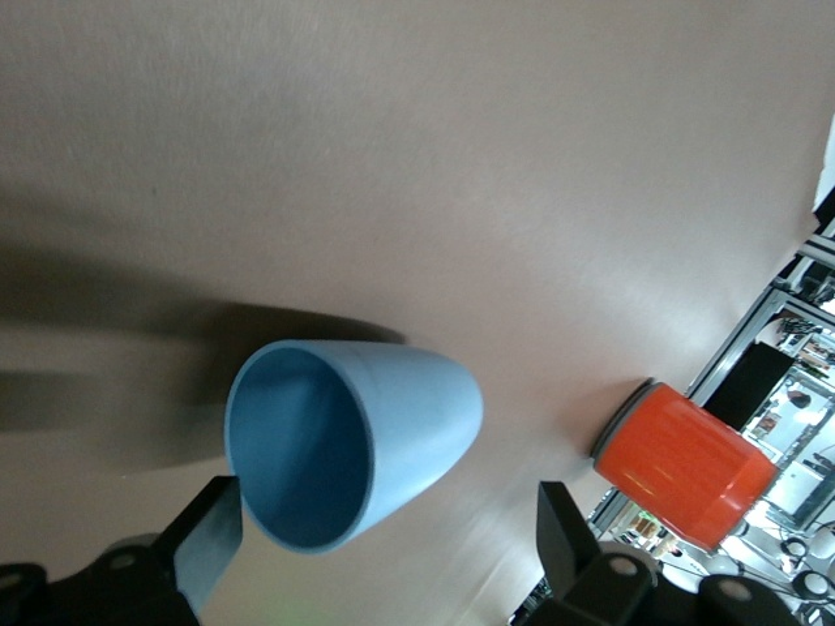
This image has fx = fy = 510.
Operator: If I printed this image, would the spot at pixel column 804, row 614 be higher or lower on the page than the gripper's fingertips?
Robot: In the image, the spot at pixel column 804, row 614 appears lower than the gripper's fingertips.
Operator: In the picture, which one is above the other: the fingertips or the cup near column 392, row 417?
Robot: In the picture, the cup near column 392, row 417 is above the fingertips.
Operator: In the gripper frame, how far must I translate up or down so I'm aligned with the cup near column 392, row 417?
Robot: You'd move 0.025 m up.
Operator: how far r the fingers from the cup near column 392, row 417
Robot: 0.031 m in a straight line.
